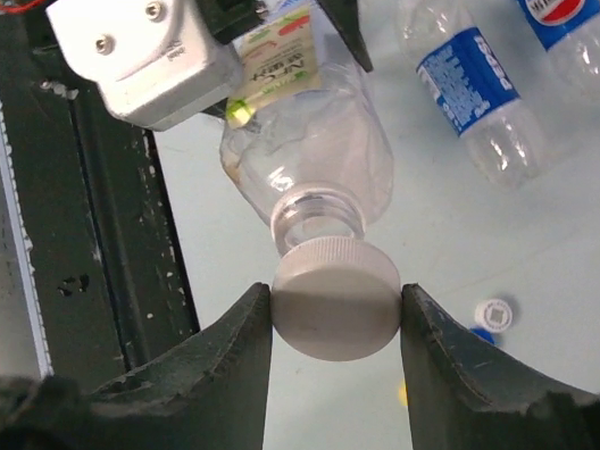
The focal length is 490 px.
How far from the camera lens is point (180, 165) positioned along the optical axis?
0.452m

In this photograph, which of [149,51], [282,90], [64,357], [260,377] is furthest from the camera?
[64,357]

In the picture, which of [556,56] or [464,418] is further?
[556,56]

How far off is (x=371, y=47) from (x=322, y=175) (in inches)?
11.82

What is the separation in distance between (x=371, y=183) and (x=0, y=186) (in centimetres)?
36.8

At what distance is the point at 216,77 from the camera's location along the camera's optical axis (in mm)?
156

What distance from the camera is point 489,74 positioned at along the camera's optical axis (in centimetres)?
40.6

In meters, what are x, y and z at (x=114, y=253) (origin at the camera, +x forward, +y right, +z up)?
(0.438, -0.160, -0.025)

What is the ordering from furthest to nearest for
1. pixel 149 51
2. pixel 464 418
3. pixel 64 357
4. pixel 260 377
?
1. pixel 64 357
2. pixel 149 51
3. pixel 260 377
4. pixel 464 418

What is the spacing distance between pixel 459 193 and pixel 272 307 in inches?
13.59

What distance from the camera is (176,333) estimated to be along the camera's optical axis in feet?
1.399

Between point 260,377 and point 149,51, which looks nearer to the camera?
point 260,377

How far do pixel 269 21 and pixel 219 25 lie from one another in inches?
6.79

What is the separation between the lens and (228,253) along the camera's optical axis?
43.9 centimetres

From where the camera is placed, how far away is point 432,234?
0.438m

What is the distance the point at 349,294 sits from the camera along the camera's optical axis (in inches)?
5.41

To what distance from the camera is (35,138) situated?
1.489 feet

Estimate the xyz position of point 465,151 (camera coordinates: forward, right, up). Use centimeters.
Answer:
(45.0, 15.6, 6.9)

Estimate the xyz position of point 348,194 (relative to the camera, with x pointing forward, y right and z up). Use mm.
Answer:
(207, 21, 13)

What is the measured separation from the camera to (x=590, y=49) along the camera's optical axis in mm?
426

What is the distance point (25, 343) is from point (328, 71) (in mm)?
353

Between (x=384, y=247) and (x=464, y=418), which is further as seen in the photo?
(x=384, y=247)

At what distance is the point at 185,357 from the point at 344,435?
361 millimetres
